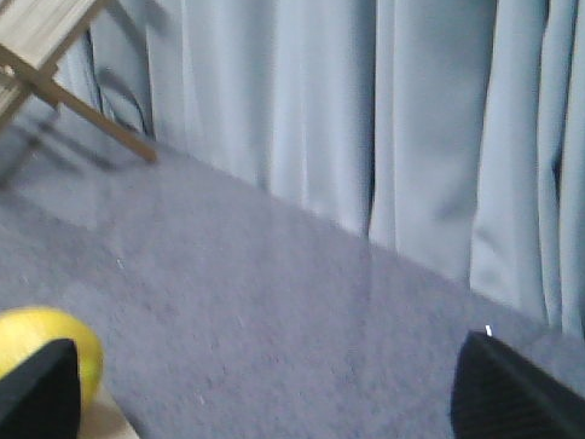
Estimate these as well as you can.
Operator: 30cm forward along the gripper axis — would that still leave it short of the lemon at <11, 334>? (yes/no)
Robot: no
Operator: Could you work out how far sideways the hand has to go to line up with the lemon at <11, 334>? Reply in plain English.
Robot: The lateral move that lines the hand up with the lemon at <11, 334> is 14.1cm left.
